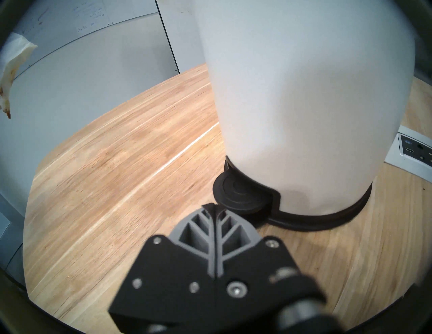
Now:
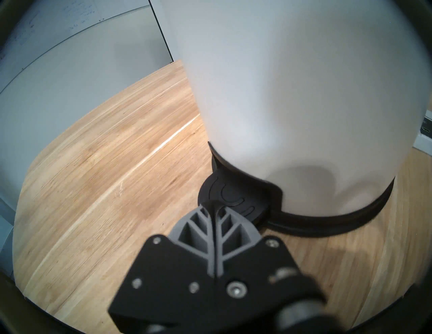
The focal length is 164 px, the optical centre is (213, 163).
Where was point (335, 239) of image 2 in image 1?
[322, 233]
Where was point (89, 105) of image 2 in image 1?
[93, 107]
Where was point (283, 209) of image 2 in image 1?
[280, 209]
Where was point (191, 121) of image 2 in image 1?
[204, 135]
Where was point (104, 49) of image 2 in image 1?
[112, 53]
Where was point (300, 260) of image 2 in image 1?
[294, 250]
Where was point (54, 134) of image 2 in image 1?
[57, 133]
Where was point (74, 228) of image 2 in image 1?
[100, 224]
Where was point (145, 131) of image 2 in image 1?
[162, 140]
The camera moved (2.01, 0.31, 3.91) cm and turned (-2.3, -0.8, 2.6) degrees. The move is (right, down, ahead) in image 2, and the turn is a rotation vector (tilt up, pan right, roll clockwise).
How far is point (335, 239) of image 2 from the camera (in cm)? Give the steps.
Same point in image 1: (322, 233)
Lens distortion: too large to triangulate
Depth ≈ 10.1 cm
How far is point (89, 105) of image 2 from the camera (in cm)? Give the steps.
Same point in image 1: (93, 107)
Lens distortion: too large to triangulate
Depth ≈ 145.6 cm
